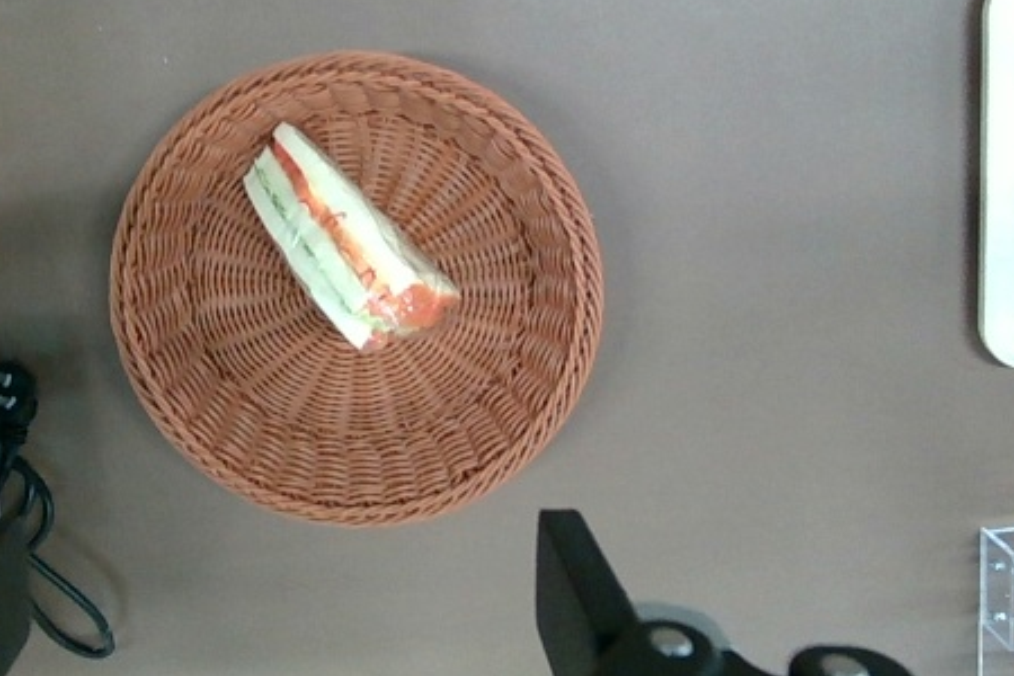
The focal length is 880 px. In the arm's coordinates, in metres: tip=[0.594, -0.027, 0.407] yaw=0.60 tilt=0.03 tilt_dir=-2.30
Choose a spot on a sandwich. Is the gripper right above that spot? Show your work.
Sandwich: pixel (345, 239)
Spot straight below the gripper: (399, 204)
Error right in the picture: about -0.026 m
Error up in the picture: about -0.006 m
Picture right, in the arm's axes = (cos(yaw), sin(yaw)) = (cos(0.60), sin(0.60)) = (0.825, 0.565)
Picture up, in the arm's axes = (-sin(yaw), cos(yaw)) = (-0.565, 0.825)
Move = error right * picture right + error up * picture up = -0.026 * (0.825, 0.565) + (-0.006) * (-0.565, 0.825) = (-0.018, -0.020) m
New position = tip + move = (0.594, -0.027) + (-0.018, -0.020) = (0.576, -0.047) m
Distance to move = sqrt((-0.018)^2 + (-0.020)^2) = 0.027 m
Lined up (within 0.02 m)? 0.027 >= 0.02, so no
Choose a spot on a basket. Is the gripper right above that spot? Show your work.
Basket: pixel (219, 397)
Spot straight below the gripper: (399, 204)
Error right in the picture: about -0.118 m
Error up in the picture: about -0.125 m
Picture right, in the arm's axes = (cos(yaw), sin(yaw)) = (cos(0.60), sin(0.60)) = (0.825, 0.565)
Picture up, in the arm's axes = (-sin(yaw), cos(yaw)) = (-0.565, 0.825)
Move = error right * picture right + error up * picture up = -0.118 * (0.825, 0.565) + (-0.125) * (-0.565, 0.825) = (-0.027, -0.170) m
New position = tip + move = (0.594, -0.027) + (-0.027, -0.170) = (0.567, -0.197) m
Distance to move = sqrt((-0.027)^2 + (-0.170)^2) = 0.172 m
Lined up (within 0.02 m)? 0.172 >= 0.02, so no
